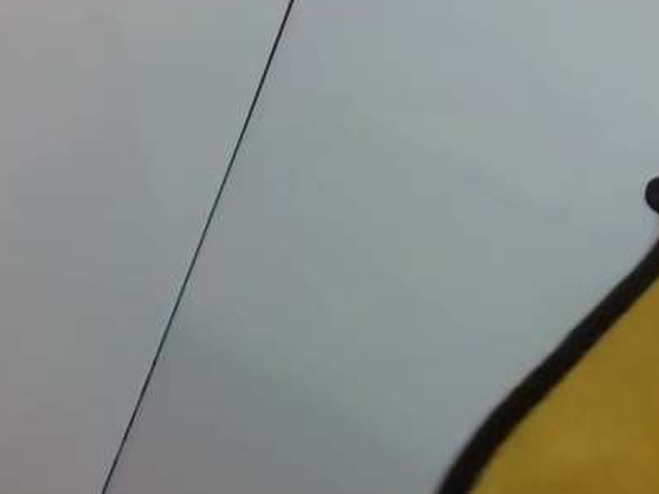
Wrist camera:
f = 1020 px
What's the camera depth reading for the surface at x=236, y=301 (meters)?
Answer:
It's roughly 0.907 metres from the lens.
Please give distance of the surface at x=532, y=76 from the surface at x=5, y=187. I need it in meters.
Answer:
0.505 metres
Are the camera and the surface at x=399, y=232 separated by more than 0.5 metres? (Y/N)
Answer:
Y
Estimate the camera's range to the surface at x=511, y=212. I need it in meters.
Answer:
0.922 metres, roughly.
